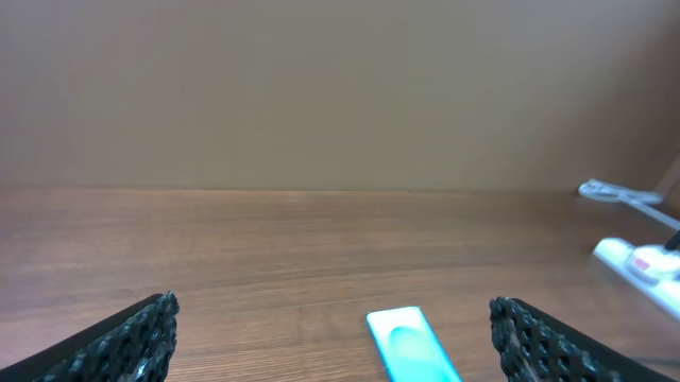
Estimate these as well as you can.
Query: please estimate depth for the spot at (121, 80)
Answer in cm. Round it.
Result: 50 cm
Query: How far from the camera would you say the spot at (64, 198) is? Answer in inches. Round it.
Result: 21 in
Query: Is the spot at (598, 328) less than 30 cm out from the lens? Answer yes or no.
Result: no
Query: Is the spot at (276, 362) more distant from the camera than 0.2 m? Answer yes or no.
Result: yes
